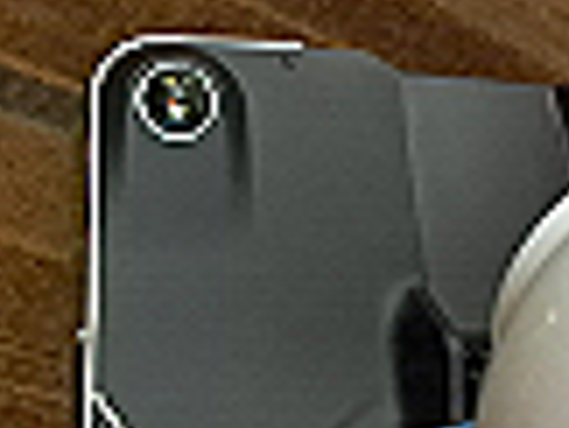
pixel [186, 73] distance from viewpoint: 45.6 centimeters
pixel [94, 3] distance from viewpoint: 73.7 centimeters
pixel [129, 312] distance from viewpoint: 41.8 centimeters
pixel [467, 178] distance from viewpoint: 49.7 centimeters
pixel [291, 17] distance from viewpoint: 79.0 centimeters
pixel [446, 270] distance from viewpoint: 47.0 centimeters
